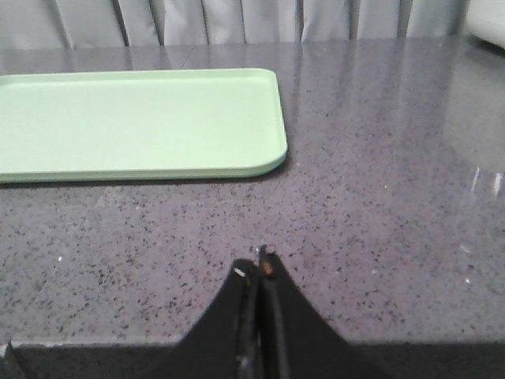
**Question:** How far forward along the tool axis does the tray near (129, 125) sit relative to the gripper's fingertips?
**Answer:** approx. 282 mm

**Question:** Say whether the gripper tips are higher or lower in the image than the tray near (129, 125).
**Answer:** lower

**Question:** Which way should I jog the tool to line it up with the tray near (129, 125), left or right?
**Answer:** left

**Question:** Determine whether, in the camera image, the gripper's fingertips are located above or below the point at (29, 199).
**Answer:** below

